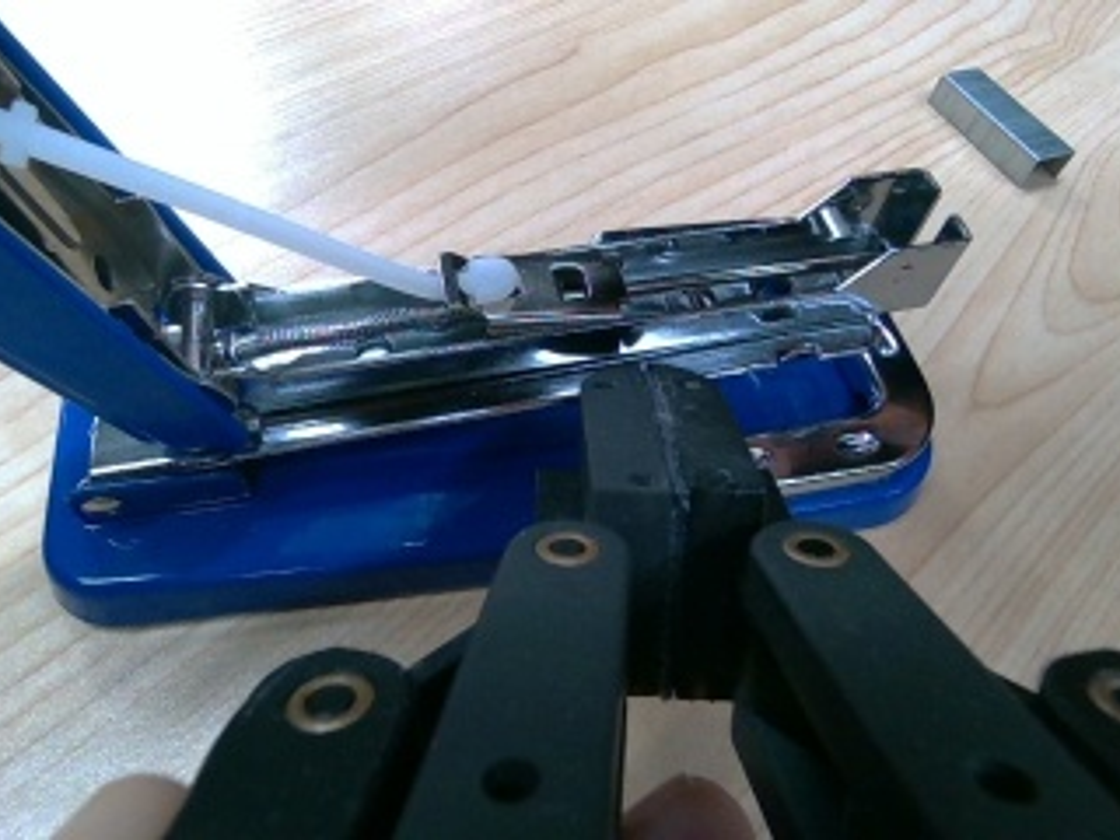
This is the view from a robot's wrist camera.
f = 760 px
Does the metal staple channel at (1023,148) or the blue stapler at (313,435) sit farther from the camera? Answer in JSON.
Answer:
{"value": "metal staple channel"}
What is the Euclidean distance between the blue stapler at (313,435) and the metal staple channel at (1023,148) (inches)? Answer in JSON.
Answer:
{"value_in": 6.9}
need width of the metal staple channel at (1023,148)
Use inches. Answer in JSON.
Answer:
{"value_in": 0.5}
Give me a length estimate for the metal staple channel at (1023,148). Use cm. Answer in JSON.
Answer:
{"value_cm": 3.8}
